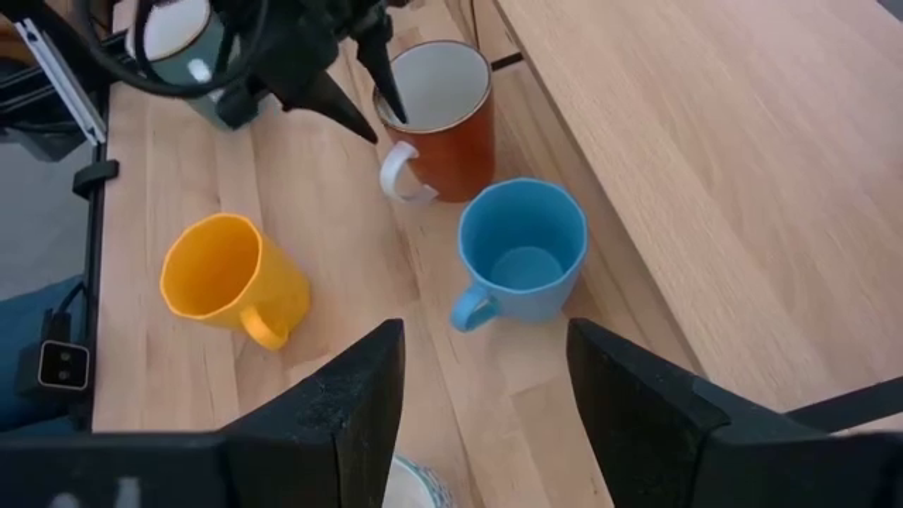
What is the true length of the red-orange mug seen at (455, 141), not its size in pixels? approximately 13.6 cm
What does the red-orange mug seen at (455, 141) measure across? approximately 8.6 cm
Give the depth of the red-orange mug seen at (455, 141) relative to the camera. approximately 35.7 cm
